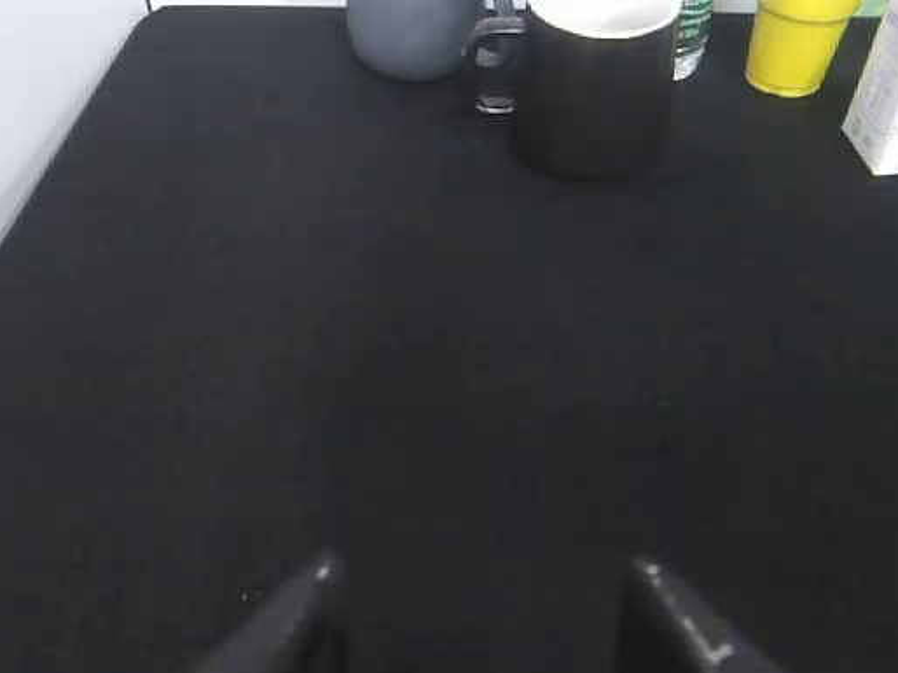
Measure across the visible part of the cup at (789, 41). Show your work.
Physical span ≈ 5.0 cm
Endpoints: (754, 35), (836, 51)
Apparent span = √((836 − 754)² + (51 − 35)²) = 84 px
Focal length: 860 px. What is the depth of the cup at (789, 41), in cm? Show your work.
Depth = focal length × physical span / apparent span = 860 × 5.0 / 84 = 51.2 cm
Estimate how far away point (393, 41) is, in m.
0.531
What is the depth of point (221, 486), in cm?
34.2
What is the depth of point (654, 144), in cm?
47.3
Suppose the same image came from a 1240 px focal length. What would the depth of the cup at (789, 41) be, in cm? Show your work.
Depth = focal length × physical span / apparent span = 1240 × 5.0 / 84 = 73.8 cm
